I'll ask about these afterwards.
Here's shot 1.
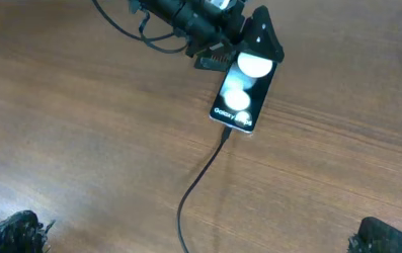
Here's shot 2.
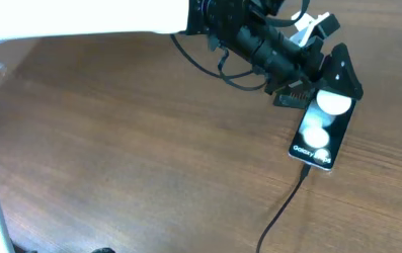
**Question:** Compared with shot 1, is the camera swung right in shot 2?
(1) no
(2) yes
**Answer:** 1

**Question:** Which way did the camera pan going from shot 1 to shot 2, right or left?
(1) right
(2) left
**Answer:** 2

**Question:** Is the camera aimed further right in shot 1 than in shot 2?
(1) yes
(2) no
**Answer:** 1

